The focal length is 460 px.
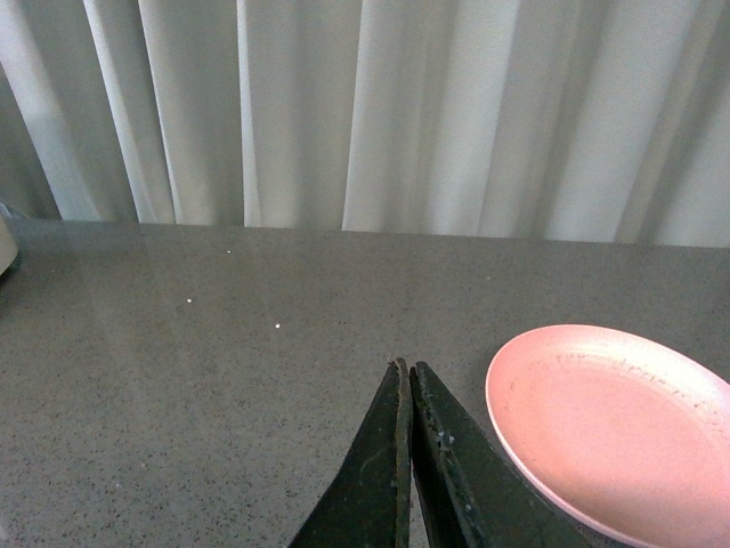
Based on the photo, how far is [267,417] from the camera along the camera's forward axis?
1.291 ft

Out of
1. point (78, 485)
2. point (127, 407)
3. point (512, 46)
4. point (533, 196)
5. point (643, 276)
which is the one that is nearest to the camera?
point (78, 485)

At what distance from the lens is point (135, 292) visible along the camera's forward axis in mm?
563

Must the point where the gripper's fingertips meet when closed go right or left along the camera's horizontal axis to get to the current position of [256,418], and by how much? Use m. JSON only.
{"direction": "left", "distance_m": 0.102}

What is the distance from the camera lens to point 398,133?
2.060 feet

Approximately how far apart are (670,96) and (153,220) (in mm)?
760

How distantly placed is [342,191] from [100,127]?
36.8 cm

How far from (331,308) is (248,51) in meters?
0.329

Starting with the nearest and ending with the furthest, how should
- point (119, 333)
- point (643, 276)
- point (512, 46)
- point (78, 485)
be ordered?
point (78, 485), point (119, 333), point (512, 46), point (643, 276)

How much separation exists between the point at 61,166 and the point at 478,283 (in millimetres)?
639

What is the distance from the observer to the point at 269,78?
0.580 meters

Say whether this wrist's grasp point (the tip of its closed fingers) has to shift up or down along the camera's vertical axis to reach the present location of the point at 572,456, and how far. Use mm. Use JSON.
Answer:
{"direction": "down", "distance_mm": 117}

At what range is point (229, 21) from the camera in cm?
57.6

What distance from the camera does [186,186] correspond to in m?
0.687

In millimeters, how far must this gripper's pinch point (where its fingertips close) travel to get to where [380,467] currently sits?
36

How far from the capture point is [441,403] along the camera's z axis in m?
0.082

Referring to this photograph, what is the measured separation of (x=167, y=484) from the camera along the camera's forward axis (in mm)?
337

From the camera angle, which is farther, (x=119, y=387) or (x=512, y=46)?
(x=512, y=46)

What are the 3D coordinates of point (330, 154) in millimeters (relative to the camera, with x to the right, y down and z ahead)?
(-49, -183, 663)

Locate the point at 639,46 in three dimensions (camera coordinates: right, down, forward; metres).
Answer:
(0.334, -0.284, 0.546)

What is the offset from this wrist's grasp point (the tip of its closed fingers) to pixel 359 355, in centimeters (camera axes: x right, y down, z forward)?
(-1.3, 5.5, 36.3)

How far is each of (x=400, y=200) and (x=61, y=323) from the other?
470 millimetres

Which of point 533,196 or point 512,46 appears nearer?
point 512,46

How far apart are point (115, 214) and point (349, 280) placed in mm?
435

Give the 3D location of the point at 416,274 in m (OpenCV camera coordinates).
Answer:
(0.070, -0.008, 0.603)

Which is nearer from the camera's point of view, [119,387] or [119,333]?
[119,387]

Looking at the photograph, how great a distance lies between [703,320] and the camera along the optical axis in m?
0.523
